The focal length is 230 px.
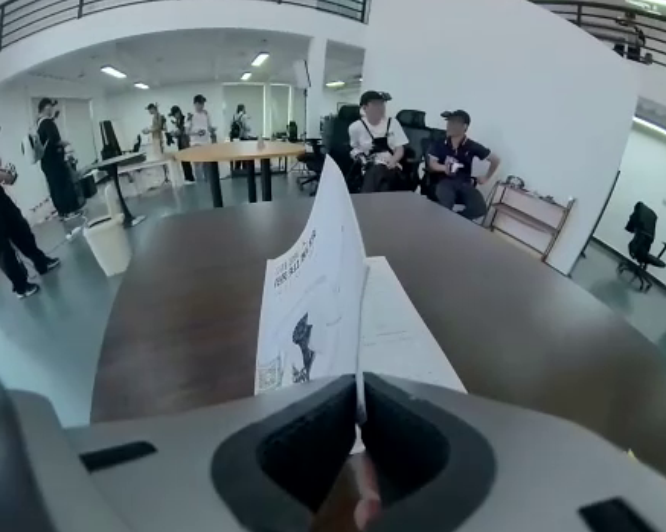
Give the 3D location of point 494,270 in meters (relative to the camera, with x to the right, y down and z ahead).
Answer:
(0.301, 0.009, 0.370)

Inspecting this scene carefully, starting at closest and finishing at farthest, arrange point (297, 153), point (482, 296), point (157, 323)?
point (157, 323)
point (482, 296)
point (297, 153)

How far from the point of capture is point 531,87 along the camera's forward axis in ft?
4.321

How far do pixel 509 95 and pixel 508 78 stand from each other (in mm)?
182

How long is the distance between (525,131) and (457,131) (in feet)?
2.350

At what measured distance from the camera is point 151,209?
2.672m

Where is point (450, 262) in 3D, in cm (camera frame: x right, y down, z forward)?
(21.2, -0.5, 38.3)

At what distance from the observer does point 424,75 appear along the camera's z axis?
227.2 centimetres

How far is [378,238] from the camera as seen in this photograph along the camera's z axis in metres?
0.448

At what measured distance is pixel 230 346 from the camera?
23.2cm

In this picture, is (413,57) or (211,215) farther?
(413,57)

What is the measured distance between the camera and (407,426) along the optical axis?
7.1cm

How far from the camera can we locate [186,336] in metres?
0.236

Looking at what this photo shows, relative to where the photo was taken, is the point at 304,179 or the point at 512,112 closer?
the point at 512,112

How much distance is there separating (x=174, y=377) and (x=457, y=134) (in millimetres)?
2277

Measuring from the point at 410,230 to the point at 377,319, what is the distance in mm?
290

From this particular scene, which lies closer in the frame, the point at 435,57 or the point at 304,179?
the point at 435,57

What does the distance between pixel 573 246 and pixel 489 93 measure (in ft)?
5.641

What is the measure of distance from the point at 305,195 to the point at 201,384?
9.901 feet

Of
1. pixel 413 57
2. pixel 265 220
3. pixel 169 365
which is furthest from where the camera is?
pixel 413 57

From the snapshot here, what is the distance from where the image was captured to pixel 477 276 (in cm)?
35.1

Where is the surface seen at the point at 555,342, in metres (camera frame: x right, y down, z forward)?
(0.305, 0.109, 0.227)

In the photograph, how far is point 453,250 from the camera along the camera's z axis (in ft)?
1.384
